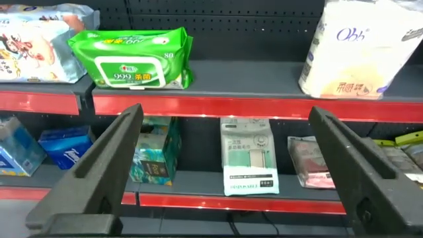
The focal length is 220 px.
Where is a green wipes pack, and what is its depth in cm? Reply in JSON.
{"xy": [135, 59], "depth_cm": 36.4}
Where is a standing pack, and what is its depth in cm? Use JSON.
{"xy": [360, 45], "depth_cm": 34.8}
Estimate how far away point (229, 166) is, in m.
0.683
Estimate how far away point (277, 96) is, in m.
0.418
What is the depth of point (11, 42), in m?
0.376
